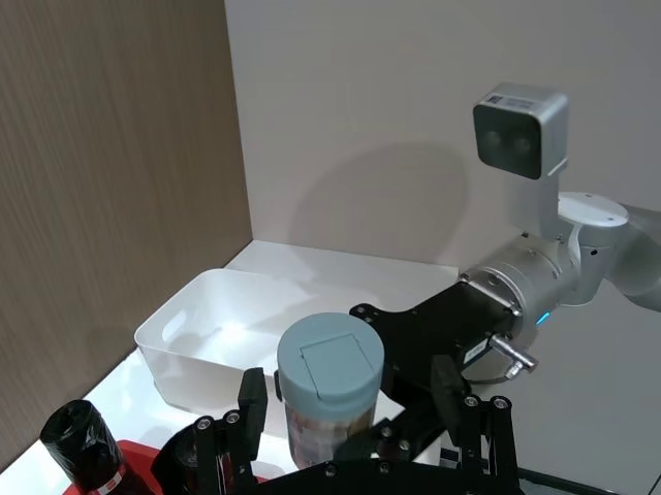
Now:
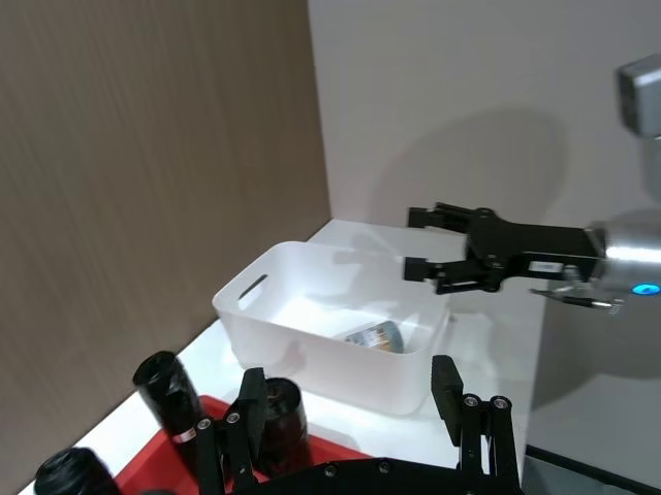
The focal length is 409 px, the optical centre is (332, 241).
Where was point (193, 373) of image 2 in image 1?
[107, 414]
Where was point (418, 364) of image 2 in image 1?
hidden
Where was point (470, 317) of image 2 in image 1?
hidden
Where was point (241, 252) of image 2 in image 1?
[159, 279]
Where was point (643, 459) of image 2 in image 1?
[536, 451]
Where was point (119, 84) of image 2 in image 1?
[22, 106]
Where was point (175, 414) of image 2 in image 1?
[90, 468]
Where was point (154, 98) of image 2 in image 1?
[64, 122]
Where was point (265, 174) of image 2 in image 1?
[186, 199]
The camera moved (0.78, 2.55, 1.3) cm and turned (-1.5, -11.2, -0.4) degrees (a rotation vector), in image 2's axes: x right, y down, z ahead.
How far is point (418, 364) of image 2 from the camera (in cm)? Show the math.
Match in image 1: hidden, so can't triangulate
Depth by eye ≈ 42.7 cm
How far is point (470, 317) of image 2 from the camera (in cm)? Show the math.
Match in image 1: hidden, so can't triangulate
Depth by eye ≈ 63.8 cm
